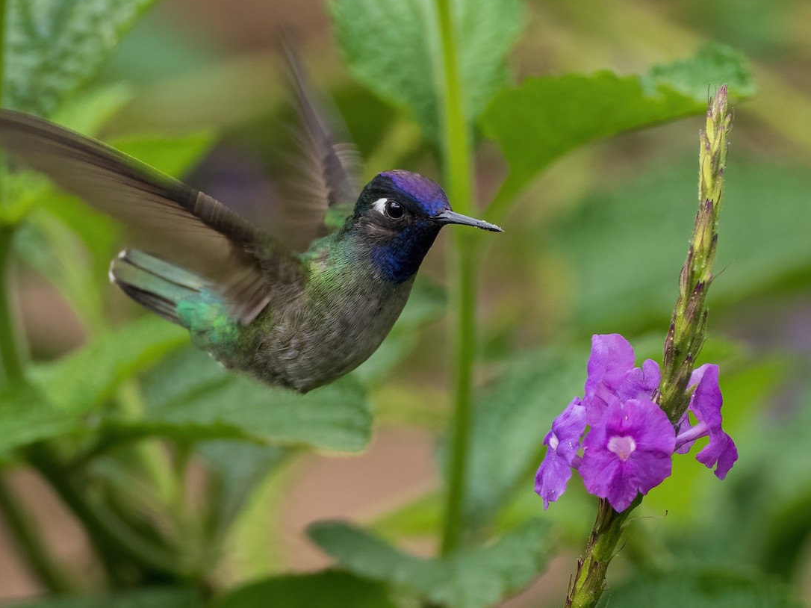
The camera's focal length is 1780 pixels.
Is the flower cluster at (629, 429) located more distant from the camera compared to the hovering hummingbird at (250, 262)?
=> No
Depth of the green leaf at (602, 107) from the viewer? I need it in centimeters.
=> That's 37.1 centimeters.
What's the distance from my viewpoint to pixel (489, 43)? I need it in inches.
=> Maybe 17.0 inches.
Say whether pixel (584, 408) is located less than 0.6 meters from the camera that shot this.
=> Yes
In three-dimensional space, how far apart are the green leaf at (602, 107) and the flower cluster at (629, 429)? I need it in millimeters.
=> About 97 millimeters, straight-line.
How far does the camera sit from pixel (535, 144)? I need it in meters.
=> Maybe 0.386 meters.
